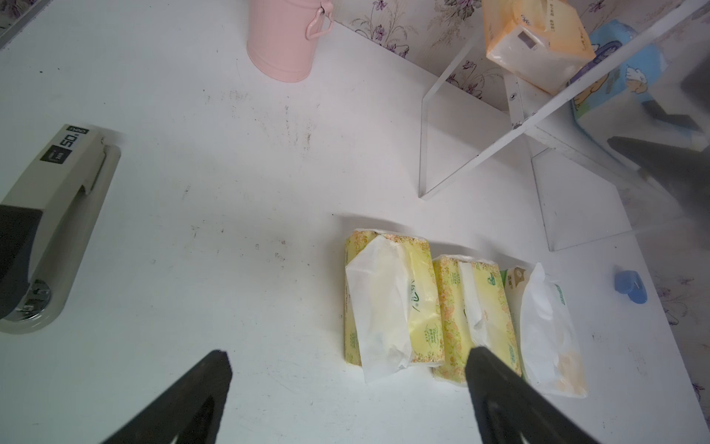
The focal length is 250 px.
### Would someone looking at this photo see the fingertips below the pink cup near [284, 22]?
Yes.

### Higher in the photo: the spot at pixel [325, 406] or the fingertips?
The fingertips.

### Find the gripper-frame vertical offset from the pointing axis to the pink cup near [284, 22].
Up 147 mm.

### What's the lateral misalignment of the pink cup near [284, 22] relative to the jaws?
Left 75 mm.

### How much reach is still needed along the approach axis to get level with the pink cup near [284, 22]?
287 mm.

